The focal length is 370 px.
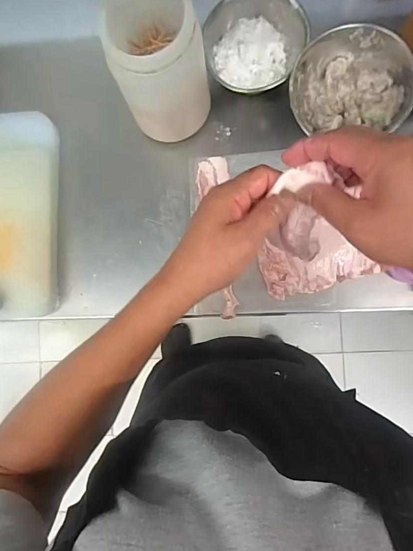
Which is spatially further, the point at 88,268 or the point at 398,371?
the point at 398,371

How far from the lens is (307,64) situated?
22.80 inches

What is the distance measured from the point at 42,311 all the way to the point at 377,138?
1.730 ft

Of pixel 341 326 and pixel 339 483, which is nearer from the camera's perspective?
pixel 339 483

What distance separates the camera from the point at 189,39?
47.0cm

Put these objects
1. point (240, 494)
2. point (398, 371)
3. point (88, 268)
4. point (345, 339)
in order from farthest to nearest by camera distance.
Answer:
point (345, 339), point (398, 371), point (88, 268), point (240, 494)

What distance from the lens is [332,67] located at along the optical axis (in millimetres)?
584

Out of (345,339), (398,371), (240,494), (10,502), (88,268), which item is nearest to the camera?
(240,494)

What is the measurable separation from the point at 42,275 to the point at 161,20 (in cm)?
41.0

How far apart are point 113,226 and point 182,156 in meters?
0.16

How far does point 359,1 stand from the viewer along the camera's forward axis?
2.193 feet

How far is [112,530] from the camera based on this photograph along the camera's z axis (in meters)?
0.20

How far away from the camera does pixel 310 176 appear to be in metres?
0.33

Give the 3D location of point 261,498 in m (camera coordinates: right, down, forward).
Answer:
(0.034, 0.138, 0.214)

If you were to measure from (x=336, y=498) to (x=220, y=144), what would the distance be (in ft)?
1.74

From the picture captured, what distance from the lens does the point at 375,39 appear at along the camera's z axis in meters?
0.56

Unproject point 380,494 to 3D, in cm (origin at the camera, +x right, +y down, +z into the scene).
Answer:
(11.1, 14.0, 22.4)

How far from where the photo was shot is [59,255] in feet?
2.01

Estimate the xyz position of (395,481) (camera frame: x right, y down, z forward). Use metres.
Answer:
(0.129, 0.140, 0.239)

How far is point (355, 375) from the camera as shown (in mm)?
1279

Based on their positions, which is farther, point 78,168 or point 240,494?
point 78,168

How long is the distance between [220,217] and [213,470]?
0.20 meters

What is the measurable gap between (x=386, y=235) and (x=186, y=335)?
1112 millimetres
